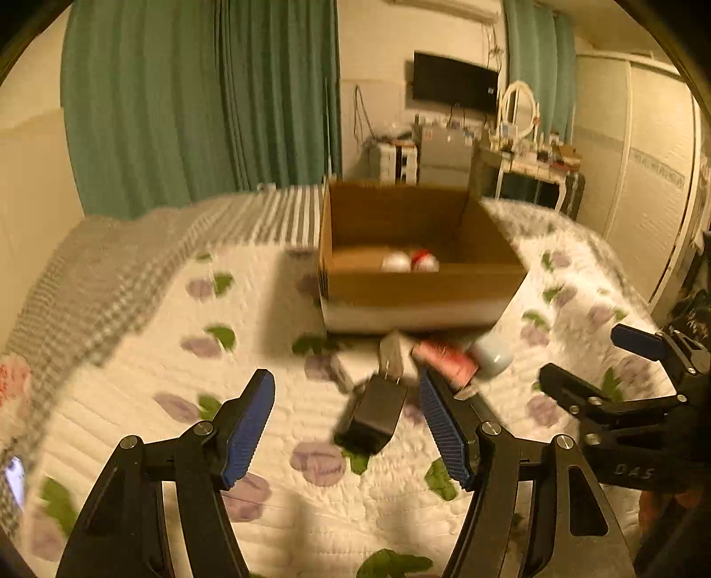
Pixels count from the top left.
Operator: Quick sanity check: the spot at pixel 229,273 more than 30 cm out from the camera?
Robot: Yes.
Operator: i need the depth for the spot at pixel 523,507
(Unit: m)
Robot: 0.151 m.
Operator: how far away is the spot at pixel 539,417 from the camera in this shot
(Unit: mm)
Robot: 219 mm.
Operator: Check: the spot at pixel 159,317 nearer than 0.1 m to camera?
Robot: No.
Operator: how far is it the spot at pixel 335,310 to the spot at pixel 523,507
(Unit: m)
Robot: 0.264 m.
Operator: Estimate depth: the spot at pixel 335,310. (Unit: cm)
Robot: 26.2 cm.
